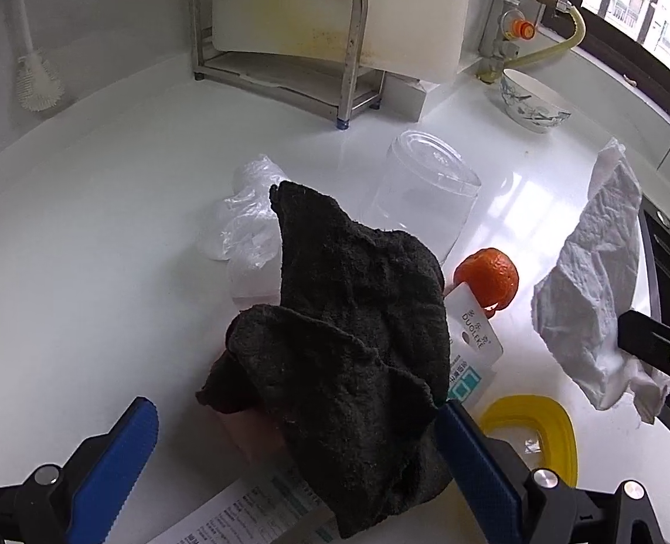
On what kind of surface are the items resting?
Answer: The items are resting on a glossy white countertop.
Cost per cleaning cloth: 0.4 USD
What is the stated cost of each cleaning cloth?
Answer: 0.4 USD
How far into the scene is the dark cloth at (350, 343), counting from the camera? (in metres) Tell me briefly.
Answer: Looks like 0.112 m.
What depth would a depth sensor at the camera report for the point at (261, 90)? (in metres) Tell me briefly.
Answer: 0.355 m, roughly.
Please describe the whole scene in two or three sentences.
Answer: A dark, rough-textured cloth is in the middle of the view, above a cluttered group of items that includes a clear plastic cup, a crumpled clear plastic bag, an orange fruit, printed packaging and a yellow-rimmed container. Gripper fingers with blue pads are visible at the lower part of the image, and a crumpled white tissue or cloth is held by a black gripper tip at the right. In the background there are a metal rack holding a pale board, a patterned bowl and a yellowish hose near a window.
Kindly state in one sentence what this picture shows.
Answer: The picture shows a robotic gripper with blue pads beside a dark cloth and various small household items.
